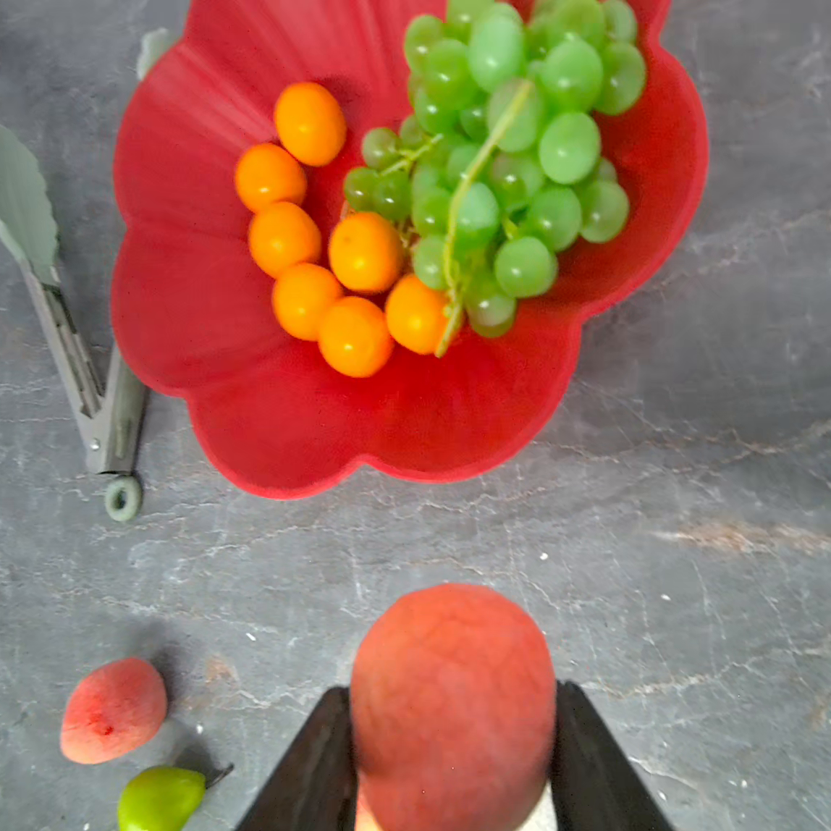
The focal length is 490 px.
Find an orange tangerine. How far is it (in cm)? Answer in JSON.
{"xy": [284, 237], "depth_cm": 22.3}
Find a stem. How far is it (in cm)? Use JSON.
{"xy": [525, 88], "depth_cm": 14.2}
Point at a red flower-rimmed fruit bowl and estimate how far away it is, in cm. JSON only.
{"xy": [433, 420], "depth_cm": 18.8}
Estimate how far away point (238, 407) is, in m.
0.21
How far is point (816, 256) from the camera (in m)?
0.18
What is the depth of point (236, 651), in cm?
24.3
